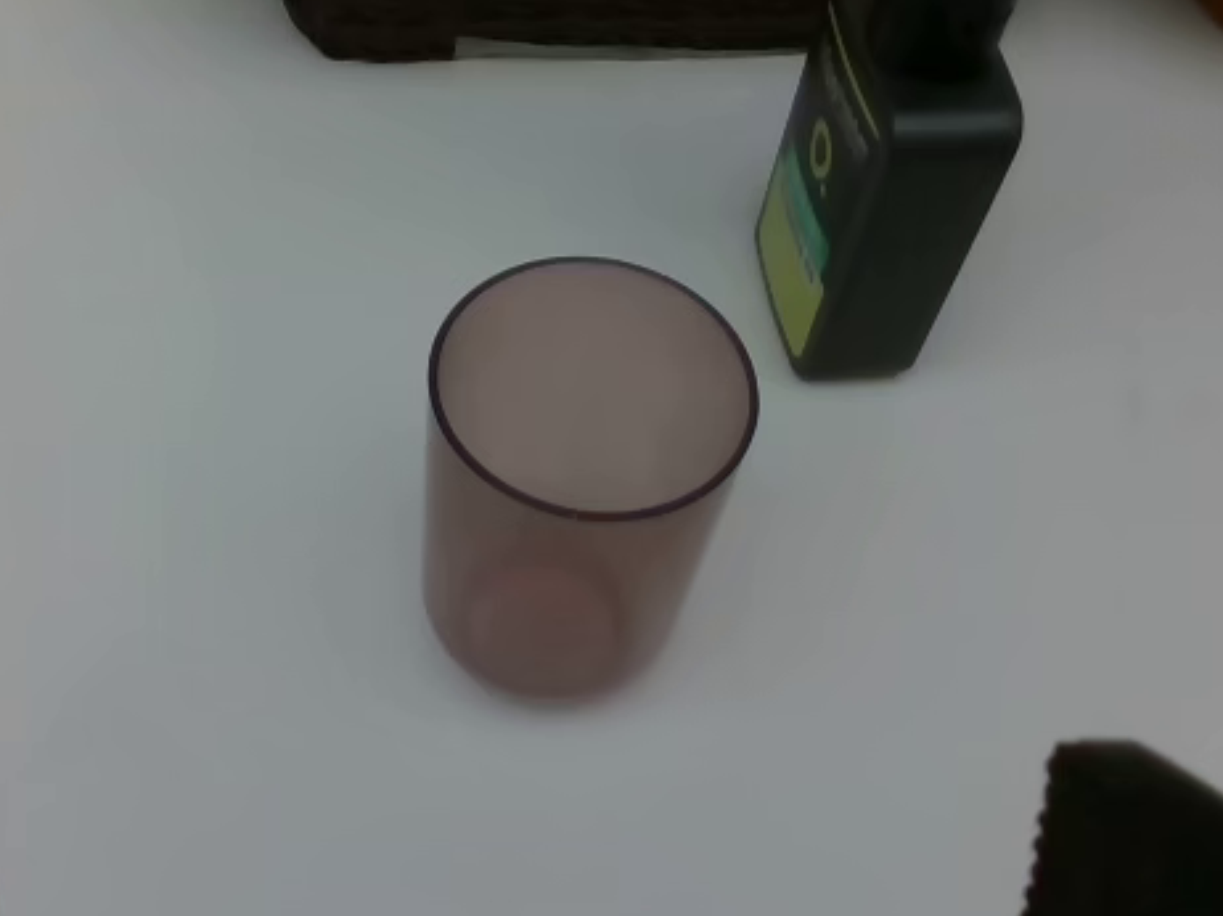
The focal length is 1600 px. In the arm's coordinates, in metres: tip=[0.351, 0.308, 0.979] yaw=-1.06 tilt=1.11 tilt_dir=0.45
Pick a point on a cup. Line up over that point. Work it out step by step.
Cup: pixel (591, 472)
Where the gripper would land: below the image
Error right in the image ≈ 0.052 m
Error up in the image ≈ 0.190 m
Image right, in the arm's axes = (cos(yaw), sin(yaw)) = (cos(-1.06), sin(-1.06)) = (0.489, -0.872)
Image up, in the arm's axes = (-sin(yaw), cos(yaw)) = (0.872, 0.489)
Move = error right × image right + error up × image up = 0.052 × (0.489, -0.872) + 0.190 × (0.872, 0.489) = (0.191, 0.048) m
Target = tip + move = (0.351, 0.308) + (0.191, 0.048) = (0.542, 0.356) m
Distance to move = √(0.191² + 0.048²) = 0.197 m
Lined up before the move (within 0.02 m)? 0.197 ≥ 0.02, so no
